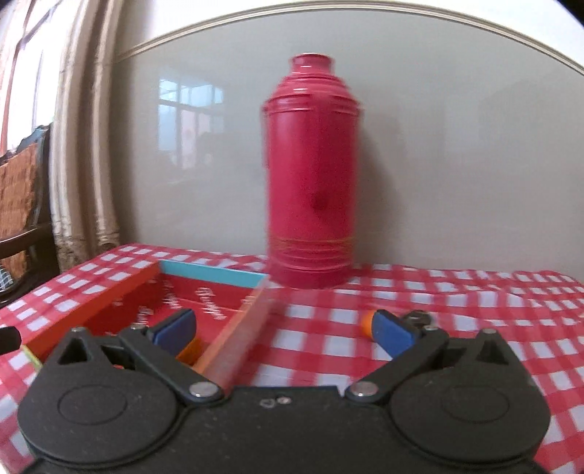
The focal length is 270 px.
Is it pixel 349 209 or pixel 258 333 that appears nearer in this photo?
pixel 258 333

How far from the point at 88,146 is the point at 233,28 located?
1.554ft

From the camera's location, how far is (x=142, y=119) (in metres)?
0.584

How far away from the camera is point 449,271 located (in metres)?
0.464

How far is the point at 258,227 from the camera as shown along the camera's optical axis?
0.581 meters

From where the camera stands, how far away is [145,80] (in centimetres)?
55.1

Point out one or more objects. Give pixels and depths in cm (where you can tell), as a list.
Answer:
- tall red thermos (310, 175): 35.9 cm
- orange (367, 324)

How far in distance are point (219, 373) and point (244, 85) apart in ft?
1.774

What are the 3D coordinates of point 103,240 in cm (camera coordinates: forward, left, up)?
(62.1, 49.2, 1.8)

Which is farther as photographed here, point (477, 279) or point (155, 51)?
point (155, 51)

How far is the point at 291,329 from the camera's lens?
31.8cm

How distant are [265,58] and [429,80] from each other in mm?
338

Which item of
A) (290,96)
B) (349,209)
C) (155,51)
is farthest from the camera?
(155,51)

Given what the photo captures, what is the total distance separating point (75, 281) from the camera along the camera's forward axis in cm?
40.5

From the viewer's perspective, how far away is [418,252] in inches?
19.86

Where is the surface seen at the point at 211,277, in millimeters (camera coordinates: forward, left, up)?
(351, 97, -40)

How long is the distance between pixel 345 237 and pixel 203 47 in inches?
21.44

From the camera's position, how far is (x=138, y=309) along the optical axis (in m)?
0.320
